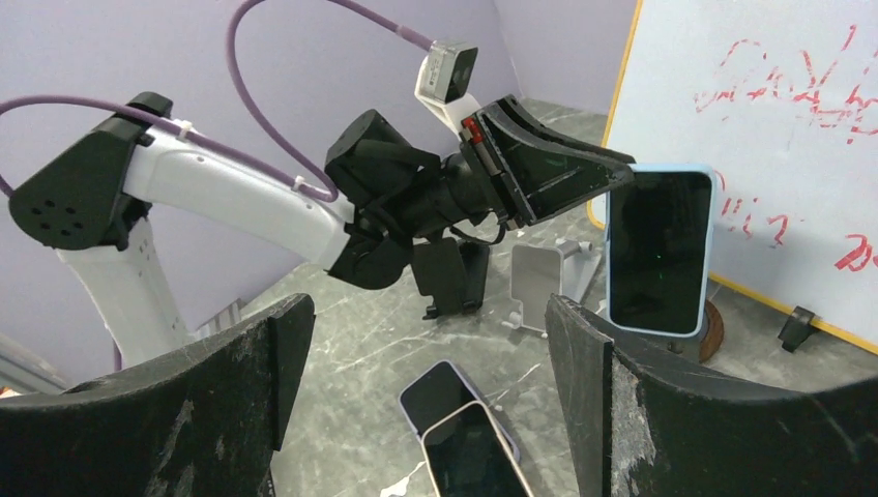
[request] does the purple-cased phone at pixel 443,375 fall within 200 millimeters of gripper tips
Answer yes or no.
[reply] No
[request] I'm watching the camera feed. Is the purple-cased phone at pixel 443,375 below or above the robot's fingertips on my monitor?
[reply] Below
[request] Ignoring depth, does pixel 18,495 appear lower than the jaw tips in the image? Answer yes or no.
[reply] Yes
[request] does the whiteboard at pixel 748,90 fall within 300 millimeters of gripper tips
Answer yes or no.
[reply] No
